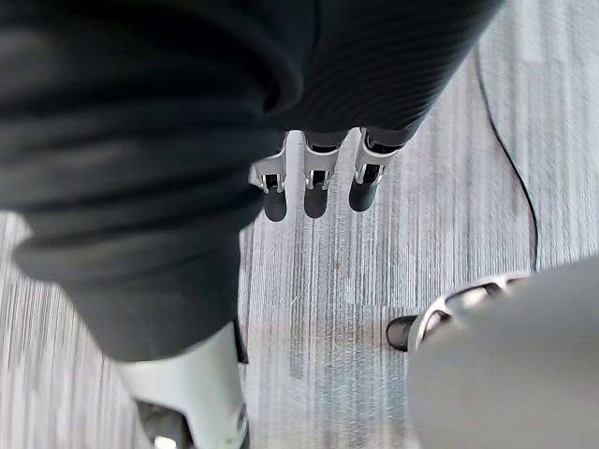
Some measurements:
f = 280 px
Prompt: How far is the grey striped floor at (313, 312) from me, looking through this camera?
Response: About 59 cm from the camera.

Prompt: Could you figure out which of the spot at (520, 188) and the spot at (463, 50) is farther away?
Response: The spot at (520, 188) sits farther back.

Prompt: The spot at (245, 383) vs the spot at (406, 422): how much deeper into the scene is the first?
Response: Close to 10 cm.

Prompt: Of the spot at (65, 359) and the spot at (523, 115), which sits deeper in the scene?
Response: The spot at (65, 359) lies farther out.

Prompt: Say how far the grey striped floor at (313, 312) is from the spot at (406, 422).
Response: Best guess: 26 cm.

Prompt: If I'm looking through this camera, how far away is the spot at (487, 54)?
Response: Somewhere near 54 cm.

